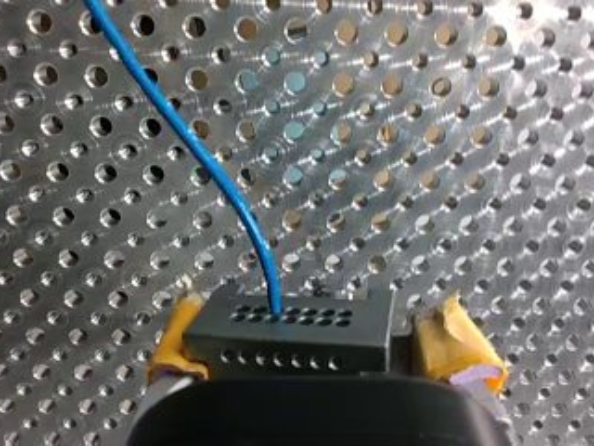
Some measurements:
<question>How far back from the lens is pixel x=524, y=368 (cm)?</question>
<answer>approx. 31.7 centimeters</answer>
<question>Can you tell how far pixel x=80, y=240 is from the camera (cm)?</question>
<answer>approx. 28.7 centimeters</answer>
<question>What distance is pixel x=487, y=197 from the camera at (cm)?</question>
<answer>approx. 28.4 centimeters</answer>
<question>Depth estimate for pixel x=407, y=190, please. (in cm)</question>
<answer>approx. 28.2 centimeters</answer>
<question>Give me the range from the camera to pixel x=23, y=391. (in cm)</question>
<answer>approx. 31.5 centimeters</answer>
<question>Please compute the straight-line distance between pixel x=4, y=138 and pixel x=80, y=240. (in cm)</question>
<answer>approx. 5.9 centimeters</answer>
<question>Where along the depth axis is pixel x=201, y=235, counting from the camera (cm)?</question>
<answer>approx. 28.8 centimeters</answer>
